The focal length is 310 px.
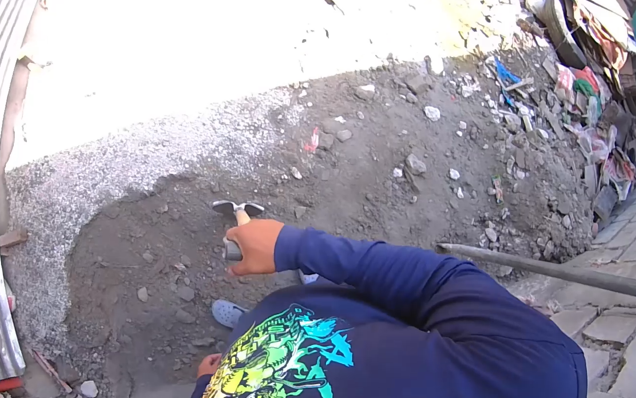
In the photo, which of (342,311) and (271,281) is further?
(271,281)

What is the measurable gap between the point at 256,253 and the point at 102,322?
45.77 inches

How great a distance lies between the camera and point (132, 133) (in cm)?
127.5

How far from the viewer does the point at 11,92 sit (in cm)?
107.7

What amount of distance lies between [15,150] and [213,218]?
1310 mm

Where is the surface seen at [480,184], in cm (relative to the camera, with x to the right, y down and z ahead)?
(93.2, -7.5, 156.4)

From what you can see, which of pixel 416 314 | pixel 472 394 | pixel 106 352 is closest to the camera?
pixel 472 394

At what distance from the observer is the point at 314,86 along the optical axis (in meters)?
1.64

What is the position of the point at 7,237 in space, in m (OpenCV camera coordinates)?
(-1.510, 0.204, 0.892)

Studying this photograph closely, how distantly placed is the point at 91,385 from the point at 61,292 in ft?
1.50

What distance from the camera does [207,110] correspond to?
146.9 cm

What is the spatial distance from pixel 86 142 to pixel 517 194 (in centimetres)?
235.0

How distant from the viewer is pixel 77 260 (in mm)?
1049

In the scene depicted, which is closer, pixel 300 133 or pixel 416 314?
pixel 416 314

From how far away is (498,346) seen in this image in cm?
18.1

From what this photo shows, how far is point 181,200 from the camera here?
4.326ft

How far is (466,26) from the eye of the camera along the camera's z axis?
5.953ft

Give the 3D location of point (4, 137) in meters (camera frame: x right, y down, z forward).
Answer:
(-1.736, -0.341, 0.984)

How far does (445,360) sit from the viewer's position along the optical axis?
0.625 ft

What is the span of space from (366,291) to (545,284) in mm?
1220

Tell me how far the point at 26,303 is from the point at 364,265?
153.9 cm

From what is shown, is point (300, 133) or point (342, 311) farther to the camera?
point (300, 133)

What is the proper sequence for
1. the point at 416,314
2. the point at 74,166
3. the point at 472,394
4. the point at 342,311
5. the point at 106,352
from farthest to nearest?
the point at 74,166
the point at 106,352
the point at 342,311
the point at 416,314
the point at 472,394
